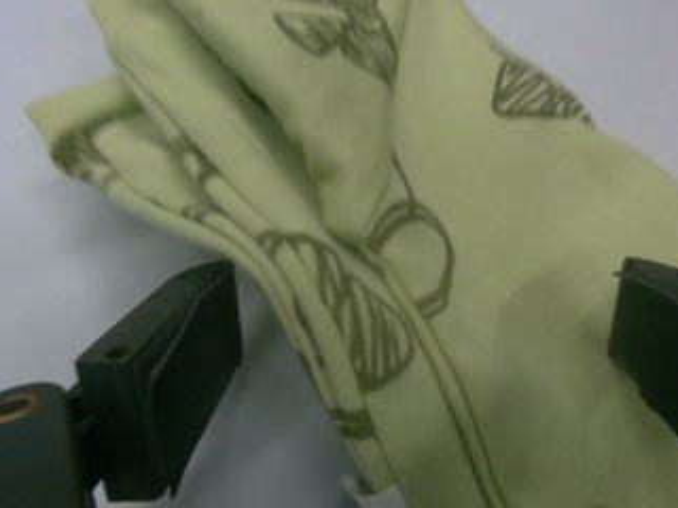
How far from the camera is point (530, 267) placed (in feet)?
0.290

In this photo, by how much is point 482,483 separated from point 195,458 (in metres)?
0.058

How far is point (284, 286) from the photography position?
0.073 m

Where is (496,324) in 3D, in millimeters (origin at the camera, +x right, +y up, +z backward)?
(28, -13, -79)

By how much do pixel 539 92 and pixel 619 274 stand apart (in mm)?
57

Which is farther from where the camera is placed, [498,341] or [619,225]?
[619,225]

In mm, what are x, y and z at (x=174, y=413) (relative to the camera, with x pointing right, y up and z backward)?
(-24, -23, -69)

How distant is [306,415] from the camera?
102mm

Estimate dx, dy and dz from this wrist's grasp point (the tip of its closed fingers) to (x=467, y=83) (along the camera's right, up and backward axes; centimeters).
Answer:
(1.2, 5.0, 0.0)

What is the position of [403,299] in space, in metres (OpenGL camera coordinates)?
(0.011, -0.008, -0.080)

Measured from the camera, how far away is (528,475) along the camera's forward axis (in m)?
0.067

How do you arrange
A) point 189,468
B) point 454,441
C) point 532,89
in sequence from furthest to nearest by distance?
1. point 532,89
2. point 189,468
3. point 454,441

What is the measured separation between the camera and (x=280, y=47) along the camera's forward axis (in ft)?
0.310

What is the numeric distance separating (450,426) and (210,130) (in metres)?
0.069

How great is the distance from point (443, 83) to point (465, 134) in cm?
1.5

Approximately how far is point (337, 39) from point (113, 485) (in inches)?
3.66

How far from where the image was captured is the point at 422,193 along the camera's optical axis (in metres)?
0.097

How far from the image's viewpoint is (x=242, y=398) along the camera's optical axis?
0.102 m

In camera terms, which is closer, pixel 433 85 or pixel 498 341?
pixel 498 341

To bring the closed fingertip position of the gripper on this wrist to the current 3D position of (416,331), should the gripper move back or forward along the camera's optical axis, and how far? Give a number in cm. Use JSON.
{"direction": "back", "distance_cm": 3.4}

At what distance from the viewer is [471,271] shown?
87mm

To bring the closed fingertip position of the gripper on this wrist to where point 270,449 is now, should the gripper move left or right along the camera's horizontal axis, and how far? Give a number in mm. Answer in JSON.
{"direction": "left", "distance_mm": 34}

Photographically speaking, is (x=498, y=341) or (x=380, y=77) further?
(x=380, y=77)

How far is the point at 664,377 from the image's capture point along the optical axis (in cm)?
7.0

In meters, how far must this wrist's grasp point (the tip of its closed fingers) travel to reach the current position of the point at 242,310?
0.043

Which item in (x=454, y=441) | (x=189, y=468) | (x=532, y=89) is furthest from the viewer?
(x=532, y=89)
